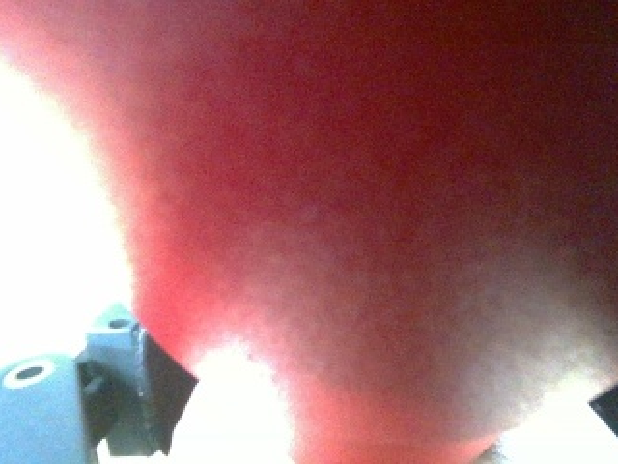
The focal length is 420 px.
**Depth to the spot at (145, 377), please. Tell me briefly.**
The camera is 3 in from the spot at (145, 377).

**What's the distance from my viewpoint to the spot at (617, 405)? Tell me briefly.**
3 in, roughly.

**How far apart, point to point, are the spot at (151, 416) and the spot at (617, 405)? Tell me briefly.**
I'd say 3 in.

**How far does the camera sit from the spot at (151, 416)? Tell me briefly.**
It's about 3 in away.

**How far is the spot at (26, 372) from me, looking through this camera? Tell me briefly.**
Roughly 3 in.

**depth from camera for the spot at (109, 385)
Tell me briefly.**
Estimated at 3 in.

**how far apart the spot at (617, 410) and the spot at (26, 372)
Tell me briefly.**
Best guess: 4 in.

